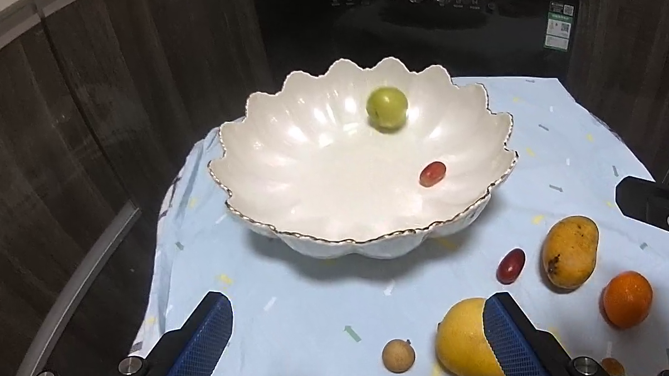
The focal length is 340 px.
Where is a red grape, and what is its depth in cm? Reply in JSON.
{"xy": [432, 174], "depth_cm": 32.1}
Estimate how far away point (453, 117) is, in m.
0.36
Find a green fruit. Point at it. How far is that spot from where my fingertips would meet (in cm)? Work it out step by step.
Where the fingertips would meet: pixel (356, 291), depth: about 13.1 cm
Green fruit: pixel (387, 108), depth: about 36.8 cm
Forward = object depth - fingertip depth = 36.8 - 13.1 = 23.7 cm
Right of the fingertips: about 3.4 cm
Down from the fingertips: about -13.9 cm
Straight-line distance = sqrt(forward^2 + right^2 + down^2) = sqrt(23.7^2 + 3.4^2 + (-13.9)^2) = 27.7 cm
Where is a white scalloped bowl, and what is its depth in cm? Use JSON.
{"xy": [262, 180], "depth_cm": 33.3}
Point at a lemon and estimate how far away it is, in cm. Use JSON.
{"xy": [465, 350], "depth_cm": 17.9}
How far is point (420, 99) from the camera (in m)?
0.39
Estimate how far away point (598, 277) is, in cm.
23.5
